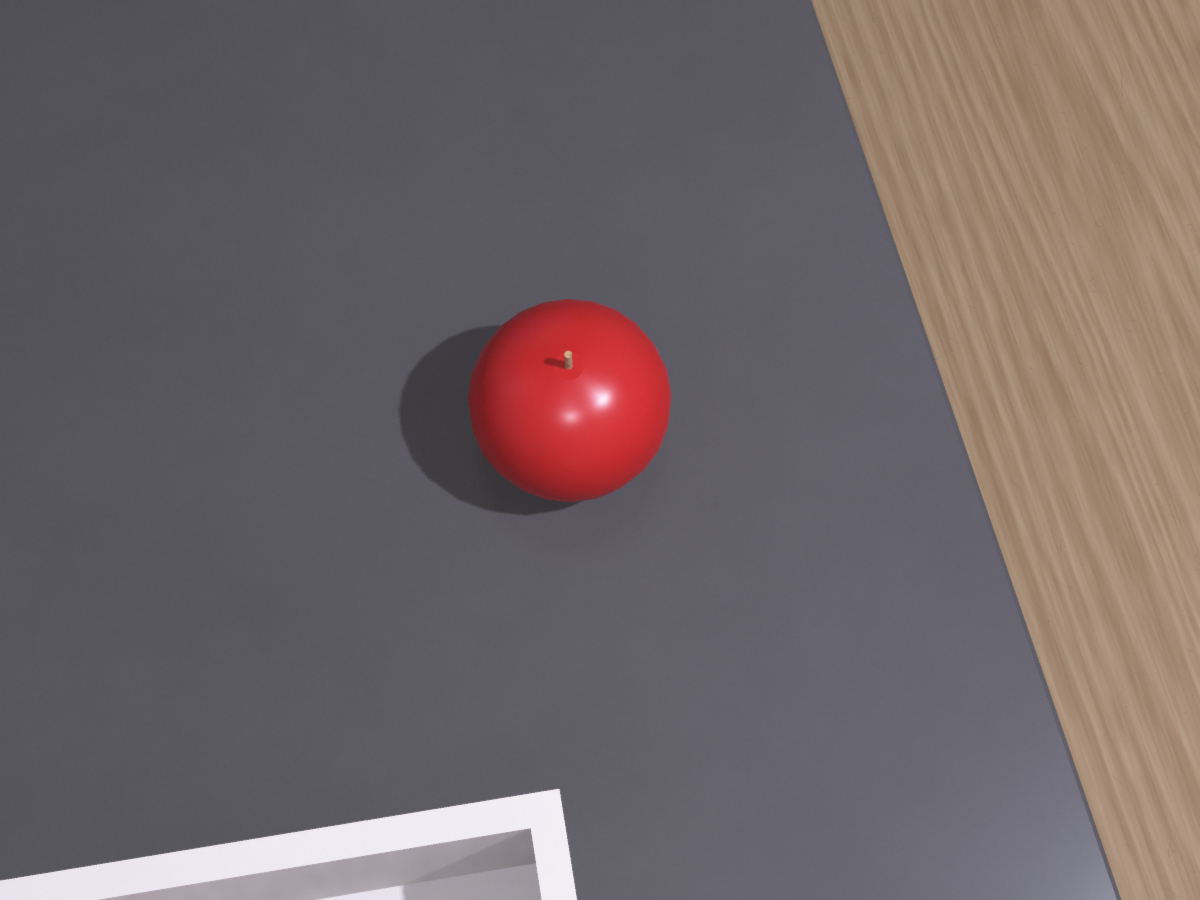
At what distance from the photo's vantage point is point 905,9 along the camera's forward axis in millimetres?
1597

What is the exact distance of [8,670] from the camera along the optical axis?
2.309ft

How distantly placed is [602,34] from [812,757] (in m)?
0.29

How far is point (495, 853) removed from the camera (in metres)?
0.65

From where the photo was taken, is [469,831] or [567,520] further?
[567,520]

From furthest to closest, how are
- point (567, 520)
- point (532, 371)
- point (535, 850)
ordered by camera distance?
point (567, 520) > point (532, 371) > point (535, 850)

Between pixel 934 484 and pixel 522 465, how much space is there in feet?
0.50

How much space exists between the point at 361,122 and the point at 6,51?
0.14 meters

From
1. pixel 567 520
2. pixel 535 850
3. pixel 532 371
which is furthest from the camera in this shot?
pixel 567 520

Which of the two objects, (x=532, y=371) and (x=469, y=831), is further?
(x=532, y=371)

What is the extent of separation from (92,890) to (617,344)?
0.24 metres

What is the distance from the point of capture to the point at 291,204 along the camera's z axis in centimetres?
76.3

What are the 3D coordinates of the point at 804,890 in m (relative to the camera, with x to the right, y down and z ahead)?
(0.068, 0.146, 0.679)

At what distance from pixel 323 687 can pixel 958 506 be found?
0.23 meters

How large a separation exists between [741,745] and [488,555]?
0.360ft

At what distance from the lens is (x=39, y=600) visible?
712mm

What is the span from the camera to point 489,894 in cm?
67.6

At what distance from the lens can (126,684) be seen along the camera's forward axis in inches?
27.65

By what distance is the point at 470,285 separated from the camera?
752 mm

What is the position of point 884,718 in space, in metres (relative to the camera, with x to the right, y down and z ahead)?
(0.097, 0.091, 0.699)

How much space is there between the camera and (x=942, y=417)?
2.412 ft

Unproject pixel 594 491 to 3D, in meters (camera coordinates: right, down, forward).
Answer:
(-0.002, 0.014, 0.690)
